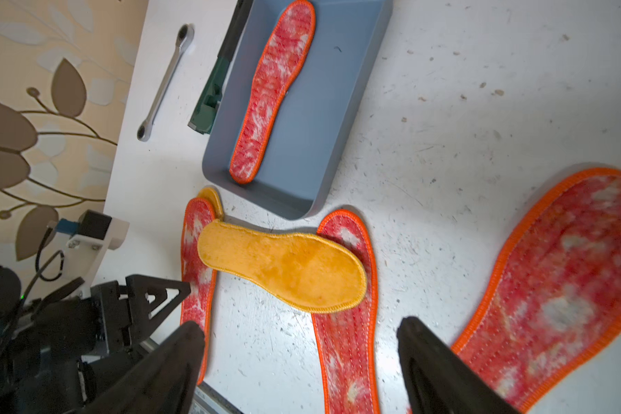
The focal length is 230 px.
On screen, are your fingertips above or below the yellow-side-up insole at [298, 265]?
Below

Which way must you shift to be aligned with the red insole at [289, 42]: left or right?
Left

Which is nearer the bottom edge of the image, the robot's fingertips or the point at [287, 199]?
The robot's fingertips

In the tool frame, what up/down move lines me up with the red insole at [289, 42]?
Up 5.1 inches

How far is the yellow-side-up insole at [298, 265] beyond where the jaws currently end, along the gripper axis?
5.6 inches

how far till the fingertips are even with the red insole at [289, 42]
12.0 inches

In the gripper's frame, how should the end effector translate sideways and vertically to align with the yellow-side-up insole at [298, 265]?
Right 0.1 inches, down 3.5 inches

